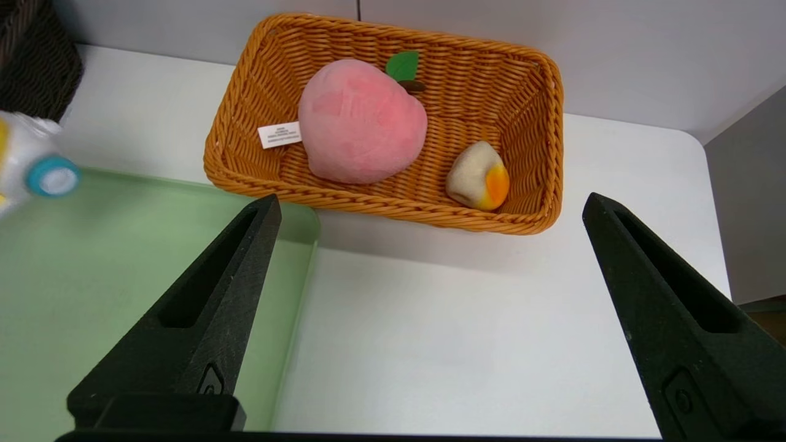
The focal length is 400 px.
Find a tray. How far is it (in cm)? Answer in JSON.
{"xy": [99, 246], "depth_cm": 38.4}
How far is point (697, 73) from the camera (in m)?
0.395
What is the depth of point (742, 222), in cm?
77.6
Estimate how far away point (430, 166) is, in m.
0.420
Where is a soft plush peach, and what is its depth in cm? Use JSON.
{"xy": [361, 117], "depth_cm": 33.6}
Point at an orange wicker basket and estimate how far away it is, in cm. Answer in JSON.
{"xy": [492, 96], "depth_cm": 41.8}
